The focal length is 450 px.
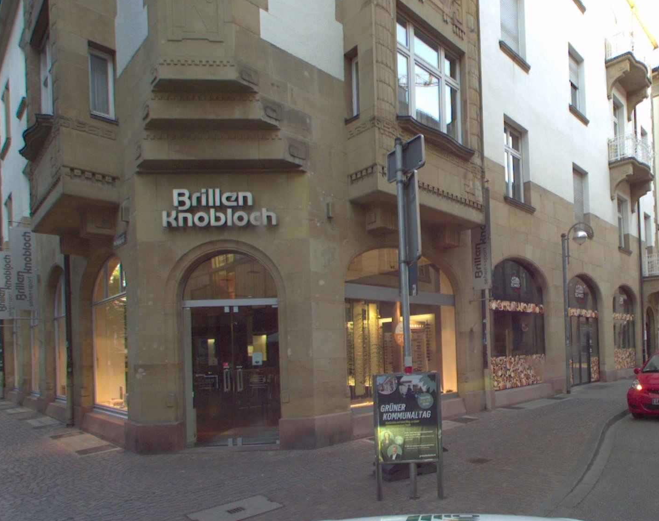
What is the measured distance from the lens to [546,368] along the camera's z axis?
11.5 meters

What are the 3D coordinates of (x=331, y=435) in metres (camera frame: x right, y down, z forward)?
(0.04, 2.68, 6.92)

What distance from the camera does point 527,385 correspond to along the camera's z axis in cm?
1090

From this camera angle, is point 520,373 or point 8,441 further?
point 520,373

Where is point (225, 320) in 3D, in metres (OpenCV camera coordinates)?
(-5.14, 3.18, 25.21)

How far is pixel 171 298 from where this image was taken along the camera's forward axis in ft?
24.9

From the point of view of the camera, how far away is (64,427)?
34.8ft

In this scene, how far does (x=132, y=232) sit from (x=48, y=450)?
3753 millimetres

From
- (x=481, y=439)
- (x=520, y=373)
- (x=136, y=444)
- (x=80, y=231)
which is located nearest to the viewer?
(x=481, y=439)

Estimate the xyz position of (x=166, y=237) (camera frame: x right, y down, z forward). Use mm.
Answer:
(-2309, -271, 7699)

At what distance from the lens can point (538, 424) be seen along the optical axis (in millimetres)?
7149

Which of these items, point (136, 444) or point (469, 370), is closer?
point (136, 444)

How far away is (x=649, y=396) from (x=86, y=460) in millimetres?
9553

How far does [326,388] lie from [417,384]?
2881 millimetres

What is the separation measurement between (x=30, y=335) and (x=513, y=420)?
15.7 meters

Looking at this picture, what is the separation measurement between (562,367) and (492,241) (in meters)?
4.71

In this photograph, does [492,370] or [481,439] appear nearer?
[481,439]

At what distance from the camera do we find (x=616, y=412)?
7.94 m

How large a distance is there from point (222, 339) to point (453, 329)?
17459mm

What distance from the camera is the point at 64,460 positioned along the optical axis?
722 centimetres

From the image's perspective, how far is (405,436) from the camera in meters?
4.41

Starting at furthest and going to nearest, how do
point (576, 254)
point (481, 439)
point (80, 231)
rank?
point (576, 254) → point (80, 231) → point (481, 439)

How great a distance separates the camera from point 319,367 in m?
7.07
